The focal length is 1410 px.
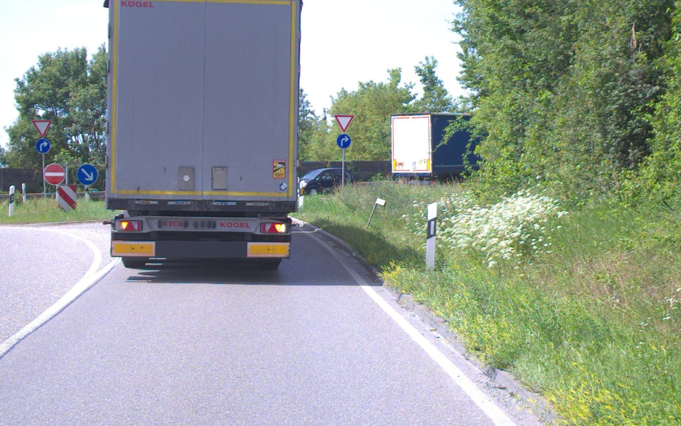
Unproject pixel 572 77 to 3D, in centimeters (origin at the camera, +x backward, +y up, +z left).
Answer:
(-2979, 285, -492)

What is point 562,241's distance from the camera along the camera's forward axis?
69.4 ft

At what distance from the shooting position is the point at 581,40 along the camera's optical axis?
1137 inches

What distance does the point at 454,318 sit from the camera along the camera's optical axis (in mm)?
13500

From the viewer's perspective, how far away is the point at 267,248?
18.6 m

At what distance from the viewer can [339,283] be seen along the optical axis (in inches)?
744

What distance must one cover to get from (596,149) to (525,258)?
4.17 m

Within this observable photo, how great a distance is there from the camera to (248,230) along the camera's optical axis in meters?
18.7

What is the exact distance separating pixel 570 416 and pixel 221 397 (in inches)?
116

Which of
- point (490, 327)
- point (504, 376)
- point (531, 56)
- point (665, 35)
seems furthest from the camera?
point (531, 56)

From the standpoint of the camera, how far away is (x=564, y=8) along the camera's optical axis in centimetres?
2884

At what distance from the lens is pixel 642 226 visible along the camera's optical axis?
19676 millimetres

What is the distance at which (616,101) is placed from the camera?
22.9 meters

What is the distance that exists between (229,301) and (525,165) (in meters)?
18.1

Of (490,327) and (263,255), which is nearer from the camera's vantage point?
(490,327)

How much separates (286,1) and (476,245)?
7.24 m

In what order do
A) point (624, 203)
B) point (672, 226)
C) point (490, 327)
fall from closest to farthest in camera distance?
point (490, 327) → point (672, 226) → point (624, 203)

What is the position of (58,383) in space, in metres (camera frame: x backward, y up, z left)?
(-10.33, -1.24, 2.06)

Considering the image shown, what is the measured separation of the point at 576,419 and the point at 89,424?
9.92ft

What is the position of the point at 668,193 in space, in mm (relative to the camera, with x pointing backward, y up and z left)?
(-19966, 273, -4661)

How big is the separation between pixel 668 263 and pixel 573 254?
4.04 metres

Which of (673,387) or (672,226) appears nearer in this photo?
(673,387)
